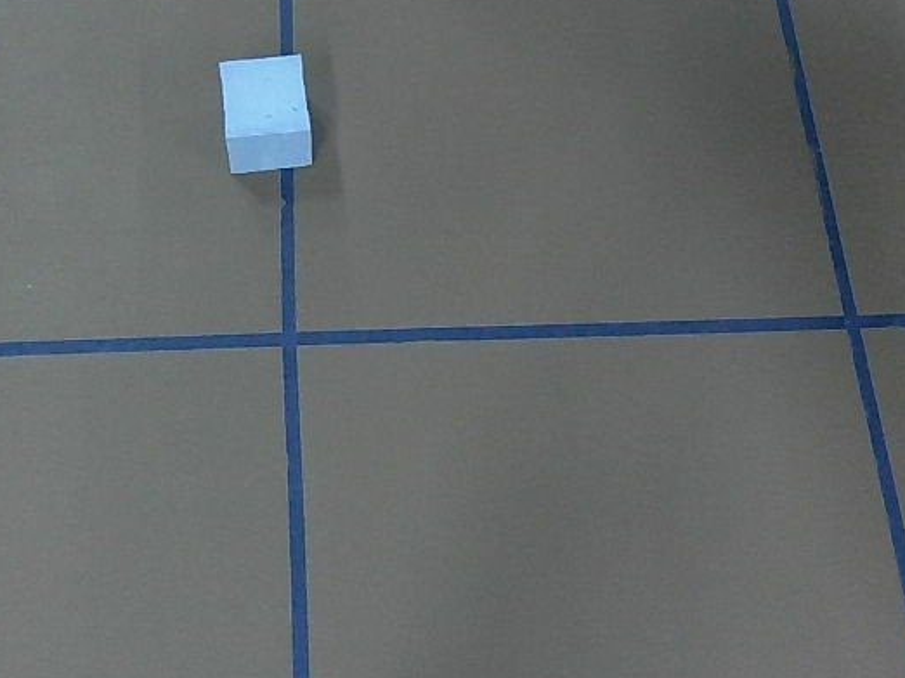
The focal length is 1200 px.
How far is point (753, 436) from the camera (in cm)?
81.8
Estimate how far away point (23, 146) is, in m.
0.884
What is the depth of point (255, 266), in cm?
85.3
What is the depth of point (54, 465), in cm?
78.9
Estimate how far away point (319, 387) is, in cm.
81.8
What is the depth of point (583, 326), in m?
0.846
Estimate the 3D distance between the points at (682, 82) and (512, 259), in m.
0.205
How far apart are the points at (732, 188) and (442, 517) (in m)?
0.329
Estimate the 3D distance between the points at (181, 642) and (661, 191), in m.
0.460
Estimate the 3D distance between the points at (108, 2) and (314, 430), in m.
0.375
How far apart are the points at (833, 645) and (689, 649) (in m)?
0.091
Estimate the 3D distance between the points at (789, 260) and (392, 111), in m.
0.313
